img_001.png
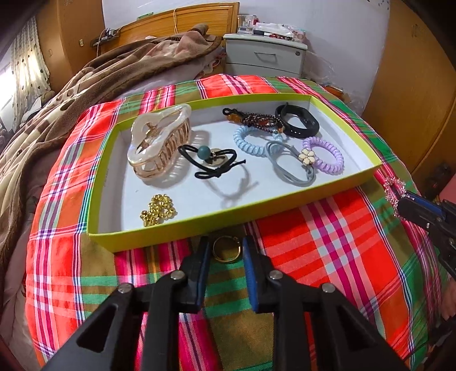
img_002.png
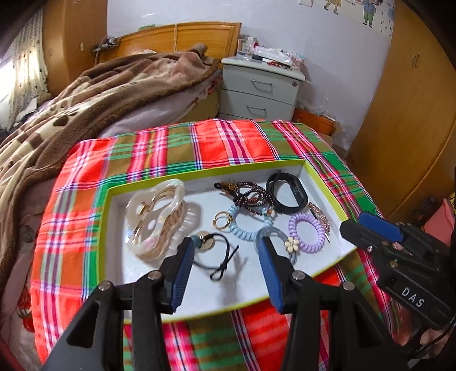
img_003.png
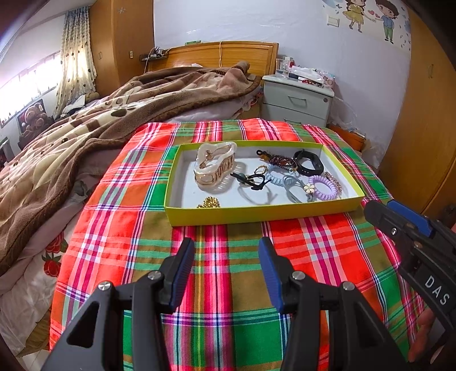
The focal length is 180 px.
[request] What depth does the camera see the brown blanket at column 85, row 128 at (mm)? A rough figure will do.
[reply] 581 mm
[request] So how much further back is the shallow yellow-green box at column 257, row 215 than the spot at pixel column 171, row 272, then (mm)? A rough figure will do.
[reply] 121 mm
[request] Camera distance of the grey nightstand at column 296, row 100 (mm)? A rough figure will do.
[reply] 795 mm
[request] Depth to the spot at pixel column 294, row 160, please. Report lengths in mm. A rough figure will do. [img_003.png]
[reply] 288 mm
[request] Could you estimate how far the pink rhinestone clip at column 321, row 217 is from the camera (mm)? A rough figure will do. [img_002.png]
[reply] 214 mm
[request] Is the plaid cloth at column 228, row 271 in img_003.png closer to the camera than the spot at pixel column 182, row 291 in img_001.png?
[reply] no
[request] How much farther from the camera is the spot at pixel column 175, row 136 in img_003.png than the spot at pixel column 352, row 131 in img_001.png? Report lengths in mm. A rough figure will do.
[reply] 217 mm
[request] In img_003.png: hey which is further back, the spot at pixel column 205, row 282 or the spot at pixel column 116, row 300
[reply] the spot at pixel column 205, row 282
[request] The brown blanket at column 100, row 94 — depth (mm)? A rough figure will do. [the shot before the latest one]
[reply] 585 mm
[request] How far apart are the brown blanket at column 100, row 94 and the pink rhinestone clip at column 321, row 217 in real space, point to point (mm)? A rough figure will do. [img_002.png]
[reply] 985 mm
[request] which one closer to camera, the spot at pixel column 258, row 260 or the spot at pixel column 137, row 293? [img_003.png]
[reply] the spot at pixel column 137, row 293
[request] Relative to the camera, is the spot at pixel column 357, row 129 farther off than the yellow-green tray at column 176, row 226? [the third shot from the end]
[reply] yes
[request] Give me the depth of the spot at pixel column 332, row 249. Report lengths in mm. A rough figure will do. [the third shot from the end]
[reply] 121 mm
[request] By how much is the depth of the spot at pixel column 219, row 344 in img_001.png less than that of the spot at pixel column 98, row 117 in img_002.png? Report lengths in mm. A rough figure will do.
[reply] 278 mm
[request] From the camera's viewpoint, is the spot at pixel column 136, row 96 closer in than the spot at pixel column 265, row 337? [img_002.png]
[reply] no
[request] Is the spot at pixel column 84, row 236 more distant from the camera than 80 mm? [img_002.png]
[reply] yes
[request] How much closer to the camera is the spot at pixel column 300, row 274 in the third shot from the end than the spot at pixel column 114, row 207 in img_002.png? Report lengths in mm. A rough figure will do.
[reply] 73 mm
